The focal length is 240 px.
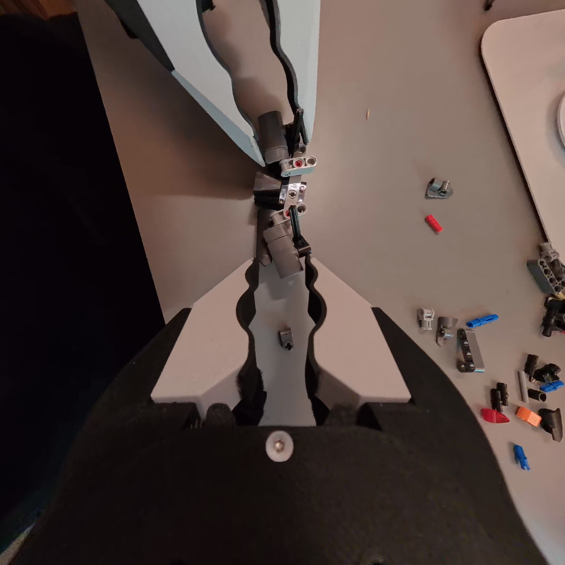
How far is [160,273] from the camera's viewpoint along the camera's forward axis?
0.516 feet

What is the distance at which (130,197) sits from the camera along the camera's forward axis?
15.8 cm

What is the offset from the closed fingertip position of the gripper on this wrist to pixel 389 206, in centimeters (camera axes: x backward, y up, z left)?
(-3.1, 4.4, -8.2)

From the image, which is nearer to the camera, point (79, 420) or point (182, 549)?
point (182, 549)

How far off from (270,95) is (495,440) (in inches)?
12.28

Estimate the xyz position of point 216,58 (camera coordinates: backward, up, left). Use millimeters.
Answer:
(-112, 106, 31)

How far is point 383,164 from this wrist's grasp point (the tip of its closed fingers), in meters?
0.115

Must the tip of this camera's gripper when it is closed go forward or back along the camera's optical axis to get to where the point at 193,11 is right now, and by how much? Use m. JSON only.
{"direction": "back", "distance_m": 0.055}

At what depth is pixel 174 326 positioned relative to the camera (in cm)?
8.4

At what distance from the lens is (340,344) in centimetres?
7.8

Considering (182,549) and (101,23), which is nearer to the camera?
(182,549)

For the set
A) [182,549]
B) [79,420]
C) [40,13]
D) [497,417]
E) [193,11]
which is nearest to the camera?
[182,549]

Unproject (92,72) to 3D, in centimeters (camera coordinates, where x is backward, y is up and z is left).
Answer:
(-16.6, 14.7, 13.3)

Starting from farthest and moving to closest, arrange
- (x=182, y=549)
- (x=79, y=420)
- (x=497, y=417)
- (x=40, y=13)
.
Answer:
(x=40, y=13), (x=497, y=417), (x=79, y=420), (x=182, y=549)

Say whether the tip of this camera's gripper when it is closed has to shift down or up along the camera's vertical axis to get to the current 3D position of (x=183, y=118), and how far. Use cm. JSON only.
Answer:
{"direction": "up", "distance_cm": 10.1}

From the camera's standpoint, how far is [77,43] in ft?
0.568

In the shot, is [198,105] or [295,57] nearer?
[295,57]

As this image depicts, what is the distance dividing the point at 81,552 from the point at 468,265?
24.2cm

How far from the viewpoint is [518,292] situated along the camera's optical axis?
19.3 centimetres

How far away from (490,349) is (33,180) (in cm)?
34.0

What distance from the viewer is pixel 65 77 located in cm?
16.7

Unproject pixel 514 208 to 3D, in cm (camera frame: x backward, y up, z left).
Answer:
(-19.8, 6.2, -19.4)

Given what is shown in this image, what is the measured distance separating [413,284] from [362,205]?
0.071 m

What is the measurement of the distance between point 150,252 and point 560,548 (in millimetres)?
373

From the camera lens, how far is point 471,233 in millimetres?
191

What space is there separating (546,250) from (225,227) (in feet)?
0.840

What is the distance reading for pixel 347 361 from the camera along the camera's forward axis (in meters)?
0.072
